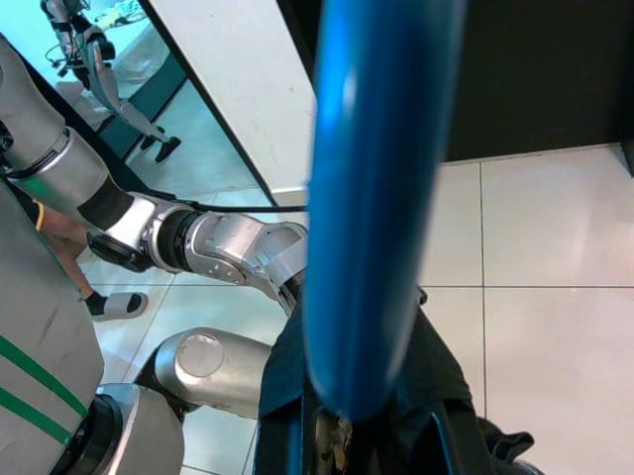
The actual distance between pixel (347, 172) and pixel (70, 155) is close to 351 millimeters.
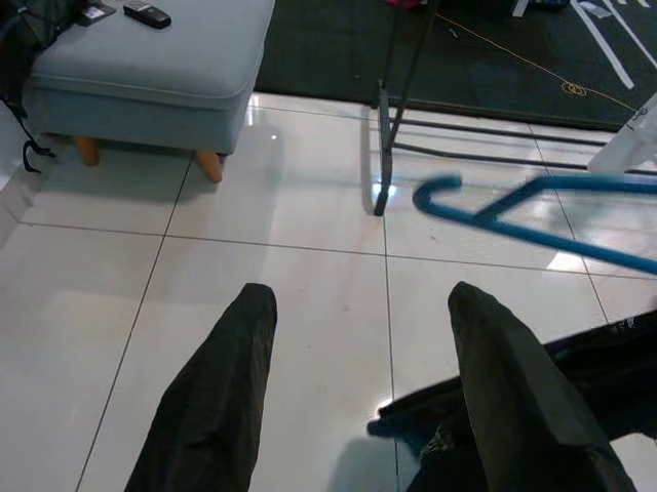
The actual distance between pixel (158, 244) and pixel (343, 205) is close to 462 millimeters.
